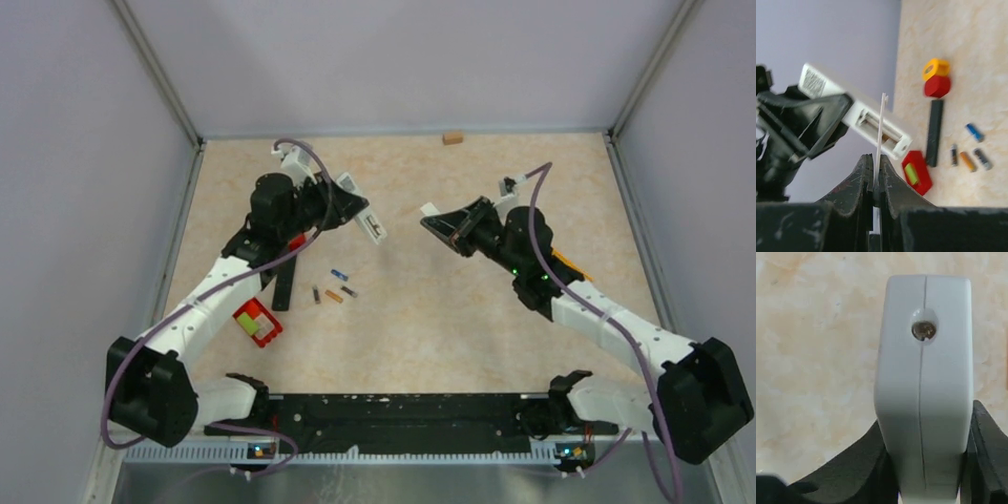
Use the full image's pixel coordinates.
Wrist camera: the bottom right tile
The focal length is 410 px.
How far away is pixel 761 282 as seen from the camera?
0.379 metres

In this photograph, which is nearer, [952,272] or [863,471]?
[863,471]

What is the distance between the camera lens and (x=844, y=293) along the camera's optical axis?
0.428 meters

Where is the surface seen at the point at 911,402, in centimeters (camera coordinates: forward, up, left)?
(8.3, -0.5, -0.6)

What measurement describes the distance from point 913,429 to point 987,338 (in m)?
0.487

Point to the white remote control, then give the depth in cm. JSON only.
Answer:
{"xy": [926, 366], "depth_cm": 8.3}

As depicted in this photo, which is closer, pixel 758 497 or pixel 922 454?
pixel 758 497

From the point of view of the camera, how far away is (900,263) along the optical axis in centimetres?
48.2

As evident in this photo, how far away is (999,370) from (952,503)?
17.55 inches

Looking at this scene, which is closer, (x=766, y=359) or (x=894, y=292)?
(x=894, y=292)

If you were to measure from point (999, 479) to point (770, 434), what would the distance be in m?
0.298

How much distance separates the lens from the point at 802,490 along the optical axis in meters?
0.076

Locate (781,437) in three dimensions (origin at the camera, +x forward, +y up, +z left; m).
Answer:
(0.362, -0.050, 0.083)

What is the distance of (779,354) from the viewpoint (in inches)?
14.75

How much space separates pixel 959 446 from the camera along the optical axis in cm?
9.5

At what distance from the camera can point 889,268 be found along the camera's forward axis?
0.472 metres

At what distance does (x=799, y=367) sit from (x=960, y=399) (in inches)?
12.43

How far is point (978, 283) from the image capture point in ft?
1.857
